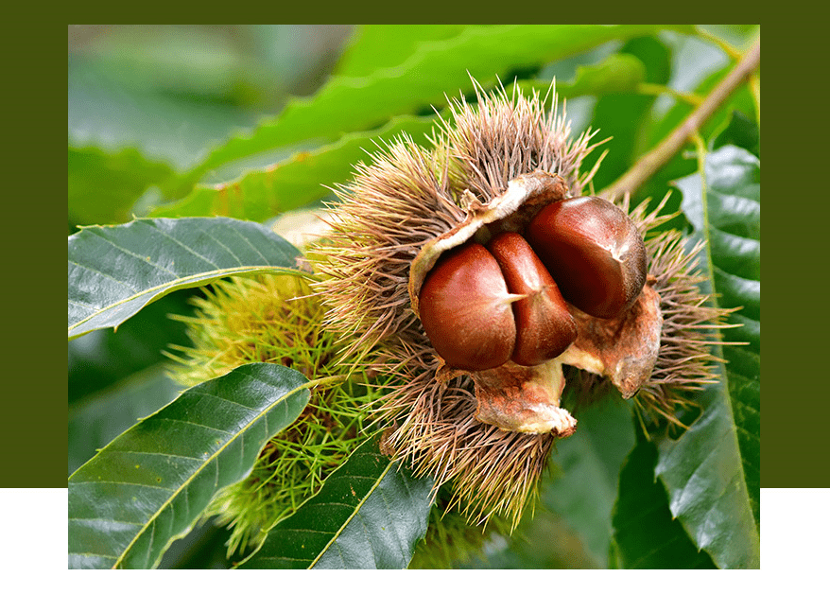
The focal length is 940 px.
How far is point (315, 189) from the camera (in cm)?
27.8
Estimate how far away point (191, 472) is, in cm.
21.2
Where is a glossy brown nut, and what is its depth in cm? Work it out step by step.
Position in the image: (538, 305)
Endpoints: (509, 232), (552, 358)
Apparent size = √((552 − 509)² + (358 − 232)²) = 133 px
True size ≈ 2.9 cm
Distance from the camera = focal length × true size ÷ apparent size = 940 × 2.9 ÷ 133 = 20.5 cm
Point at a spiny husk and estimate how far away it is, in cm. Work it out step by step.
Position in the image: (396, 330)
Endpoints: (453, 103), (513, 523)
Apparent size = √((513 − 453)² + (523 − 103)²) = 424 px
True size ≈ 9.6 cm
Distance from the camera = focal length × true size ÷ apparent size = 940 × 9.6 ÷ 424 = 21.3 cm
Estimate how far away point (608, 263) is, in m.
0.205
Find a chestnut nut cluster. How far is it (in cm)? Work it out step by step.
Position in the image: (532, 285)
Endpoints: (428, 336), (638, 234)
Apparent size = √((638 − 428)² + (336 − 234)²) = 233 px
True size ≈ 5.1 cm
Distance from the camera = focal length × true size ÷ apparent size = 940 × 5.1 ÷ 233 = 20.6 cm
